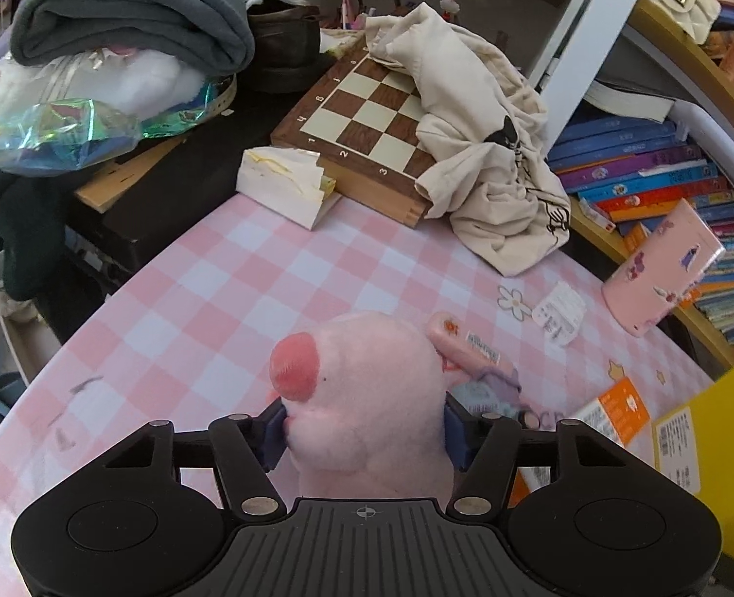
Query: So which is further, the spot at pixel (352, 458) or the spot at pixel (262, 293)?
Result: the spot at pixel (262, 293)
Query: What's the depth to the checked counter seen at (211, 288)?
Result: 212 mm
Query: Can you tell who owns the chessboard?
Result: No, I can't tell who owns it.
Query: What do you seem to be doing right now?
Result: I seem to be gripping a soft plush toy over a table.
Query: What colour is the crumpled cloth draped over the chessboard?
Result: The cloth over the chessboard is cream.
Query: How far does the camera sit from the spot at pixel (489, 157)?
Result: 272 mm
